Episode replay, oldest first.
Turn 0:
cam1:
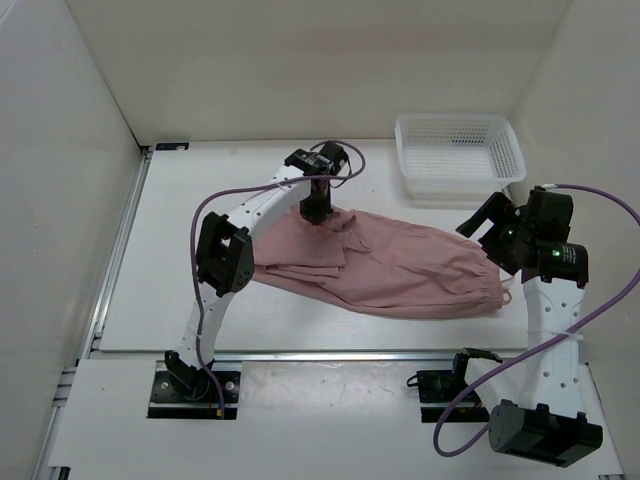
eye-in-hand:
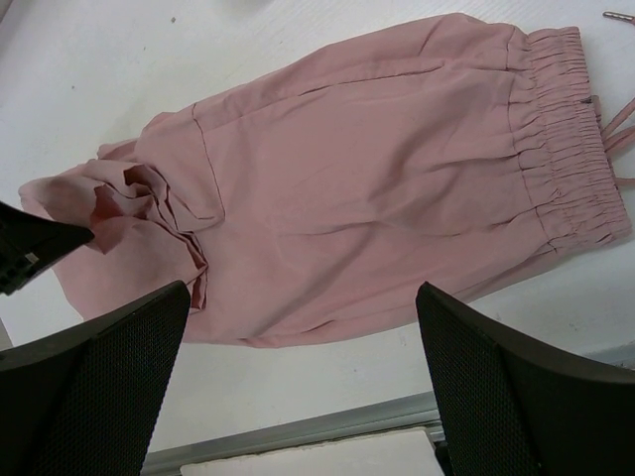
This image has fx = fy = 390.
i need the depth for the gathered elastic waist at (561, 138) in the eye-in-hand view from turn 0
25.6 cm

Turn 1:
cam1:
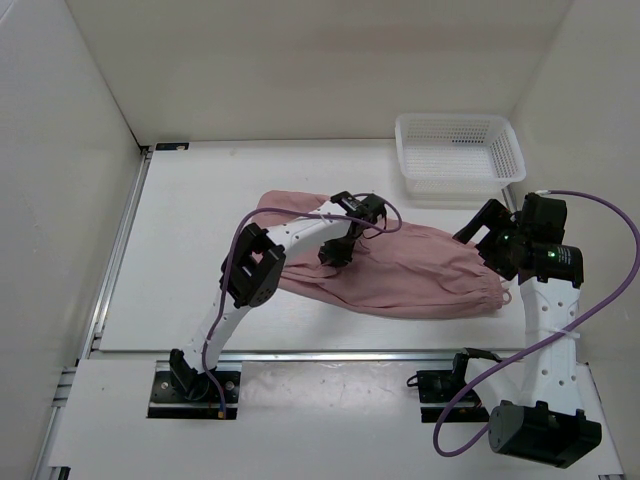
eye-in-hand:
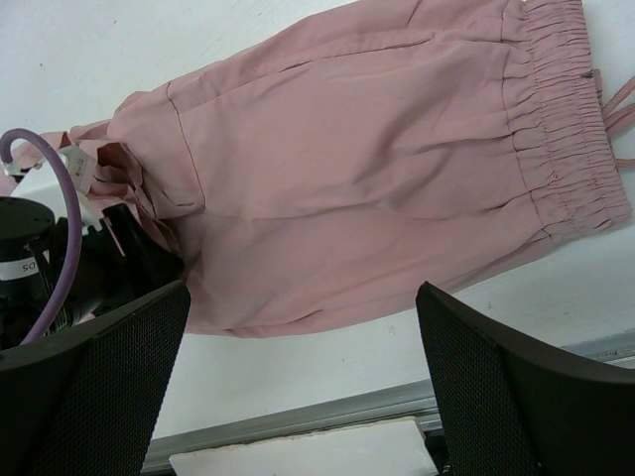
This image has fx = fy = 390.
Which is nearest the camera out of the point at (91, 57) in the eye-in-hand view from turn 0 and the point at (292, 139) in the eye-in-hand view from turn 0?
The point at (292, 139) in the eye-in-hand view from turn 0

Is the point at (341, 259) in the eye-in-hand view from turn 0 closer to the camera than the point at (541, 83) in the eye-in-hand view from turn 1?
Nope

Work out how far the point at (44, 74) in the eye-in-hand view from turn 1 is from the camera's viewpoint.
50.2 cm

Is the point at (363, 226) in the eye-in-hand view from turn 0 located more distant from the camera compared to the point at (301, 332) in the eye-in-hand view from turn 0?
Nope

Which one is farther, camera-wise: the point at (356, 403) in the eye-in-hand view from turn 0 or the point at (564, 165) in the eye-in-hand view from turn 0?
The point at (356, 403) in the eye-in-hand view from turn 0

